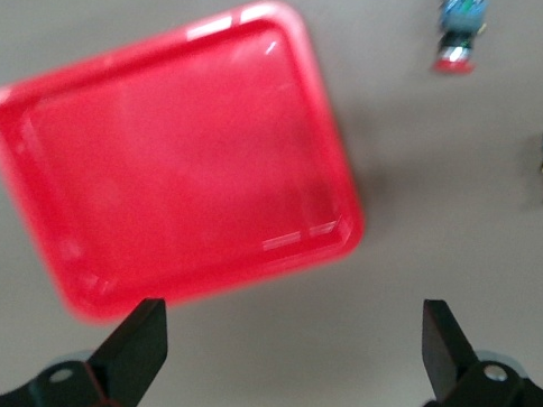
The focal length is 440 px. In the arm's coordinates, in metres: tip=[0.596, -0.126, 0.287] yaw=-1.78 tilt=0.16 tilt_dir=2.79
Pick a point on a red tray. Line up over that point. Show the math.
Red tray: pixel (171, 165)
Going straight down, the gripper lands at: (319, 137)
Error right in the picture ≈ -0.157 m
Error up in the picture ≈ -0.028 m
Picture right, in the arm's axes = (cos(yaw), sin(yaw)) = (cos(-1.78), sin(-1.78)) = (-0.208, -0.978)
Picture up, in the arm's axes = (-sin(yaw), cos(yaw)) = (0.978, -0.208)
Move = error right * picture right + error up * picture up = -0.157 * (-0.208, -0.978) + (-0.028) * (0.978, -0.208) = (0.005, 0.159) m
Target = tip + move = (0.596, -0.126) + (0.005, 0.159) = (0.601, 0.033) m
Length of the move = sqrt(0.005^2 + 0.159^2) = 0.159 m
Lined up before the move (within 0.02 m)? 0.159 >= 0.02, so no
